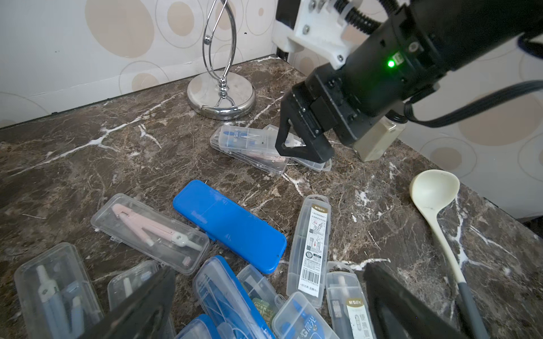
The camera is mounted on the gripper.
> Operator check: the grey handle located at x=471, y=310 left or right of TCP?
Right
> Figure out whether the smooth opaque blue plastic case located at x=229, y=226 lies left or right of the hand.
Left
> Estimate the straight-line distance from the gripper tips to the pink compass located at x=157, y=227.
19.4 cm
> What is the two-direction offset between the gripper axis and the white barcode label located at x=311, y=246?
Right: 5.4 cm, down: 10.5 cm
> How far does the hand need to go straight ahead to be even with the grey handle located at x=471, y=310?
7.3 cm
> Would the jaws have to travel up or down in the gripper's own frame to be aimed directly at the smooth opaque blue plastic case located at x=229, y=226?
Down
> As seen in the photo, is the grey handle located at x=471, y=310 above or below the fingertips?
Below
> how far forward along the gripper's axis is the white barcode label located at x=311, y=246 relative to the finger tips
11.3 cm
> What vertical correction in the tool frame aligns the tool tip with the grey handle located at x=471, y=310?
Down: 16.3 cm
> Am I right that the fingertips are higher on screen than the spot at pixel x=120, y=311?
Yes
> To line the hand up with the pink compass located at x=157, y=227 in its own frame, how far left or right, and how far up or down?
Left: 13.6 cm, down: 7.7 cm
